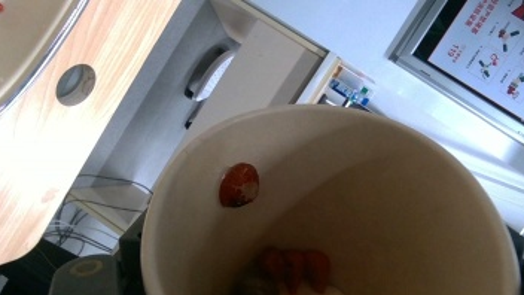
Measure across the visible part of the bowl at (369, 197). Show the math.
Actual span: about 7.7 cm
Opposite edges: (143, 230), (506, 232)
Span in pixels = sqrt((506 - 143)^2 + (232 - 230)^2) = 363 px
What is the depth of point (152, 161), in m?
2.03
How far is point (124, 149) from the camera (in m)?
1.68
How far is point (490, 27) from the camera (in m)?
1.32
